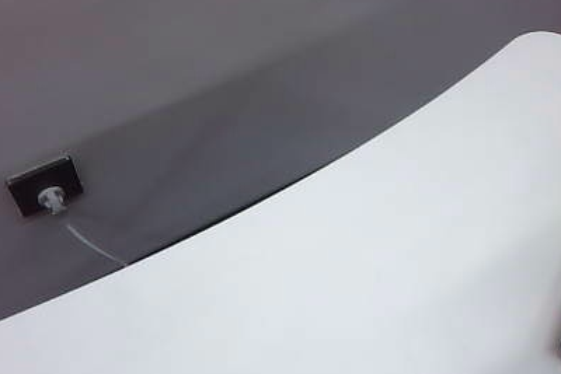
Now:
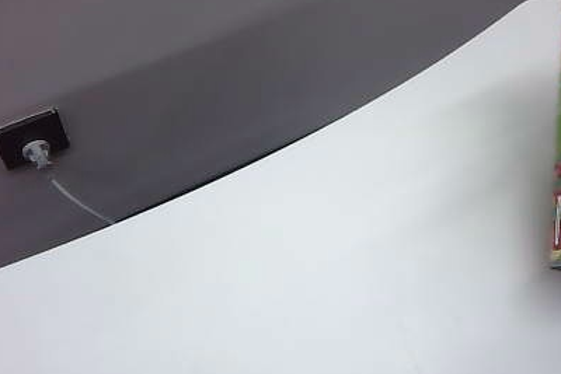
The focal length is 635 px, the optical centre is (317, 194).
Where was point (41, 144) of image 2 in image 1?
[56, 191]
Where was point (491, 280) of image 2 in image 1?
[498, 310]
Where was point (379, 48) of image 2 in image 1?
[382, 85]
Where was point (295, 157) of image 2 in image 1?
[301, 195]
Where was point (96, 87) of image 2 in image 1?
[107, 133]
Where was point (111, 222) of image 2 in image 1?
[124, 264]
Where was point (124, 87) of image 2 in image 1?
[134, 132]
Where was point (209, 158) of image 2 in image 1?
[219, 198]
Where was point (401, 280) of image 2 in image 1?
[409, 313]
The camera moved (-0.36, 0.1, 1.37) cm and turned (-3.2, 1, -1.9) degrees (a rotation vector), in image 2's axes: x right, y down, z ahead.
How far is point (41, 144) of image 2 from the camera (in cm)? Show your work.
Match in image 1: (56, 191)
Lens distortion: small
With the camera's turn undone = (56, 191) rotated by (3.2, -1, 1.9) degrees = (43, 146)
Shift in x = 43 - 41 = 2 px, too small to triangulate
Depth by eye ≈ 85.4 cm
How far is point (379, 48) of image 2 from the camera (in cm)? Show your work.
Match in image 1: (382, 85)
Lens distortion: small
With the camera's turn undone = (382, 85) rotated by (3.2, -1, 1.9) degrees = (376, 50)
Shift in x = 376 - 379 = -3 px, too small to triangulate
Depth by eye ≈ 114.2 cm
